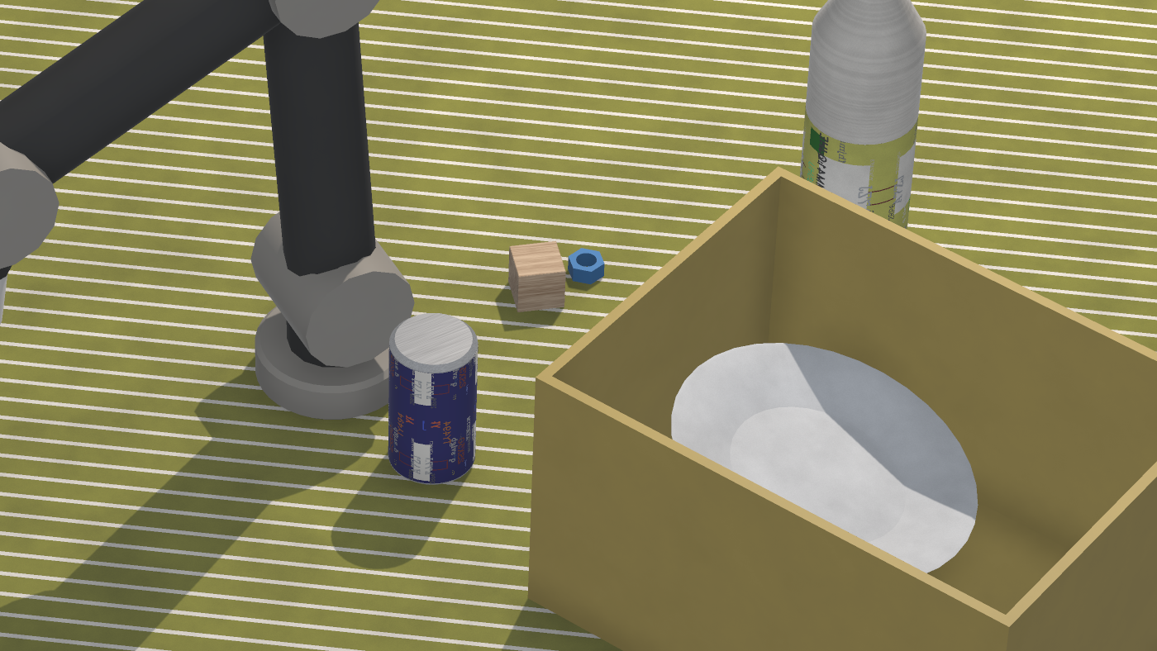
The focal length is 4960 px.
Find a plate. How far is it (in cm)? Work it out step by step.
Pixel: (834, 445)
Opposite edges: (700, 365), (976, 510)
Size in pixels = √((976 - 700)² + (510 - 365)²) = 312 px
Physical size ≈ 22.8 cm
Depth = focal length × physical size / size in pixels = 4960 × 22.8 / 312 = 362.5 cm
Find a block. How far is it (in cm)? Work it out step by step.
Pixel: (536, 276)
Opposite edges: (533, 244), (540, 309)
Size in pixels = √((540 - 533)² + (309 - 244)²) = 65 px
Physical size ≈ 5.1 cm
Depth = focal length × physical size / size in pixels = 4960 × 5.1 / 65 = 389.2 cm
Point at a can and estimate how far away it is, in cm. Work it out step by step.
Pixel: (432, 398)
Opposite edges: (433, 313), (433, 484)
Size in pixels = 484 - 313 = 171 px
Physical size ≈ 13.3 cm
Depth = focal length × physical size / size in pixels = 4960 × 13.3 / 171 = 385.8 cm
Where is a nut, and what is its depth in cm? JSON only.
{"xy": [586, 260], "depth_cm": 393.3}
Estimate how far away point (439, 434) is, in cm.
370.3
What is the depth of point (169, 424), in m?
3.783
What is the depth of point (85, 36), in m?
4.135
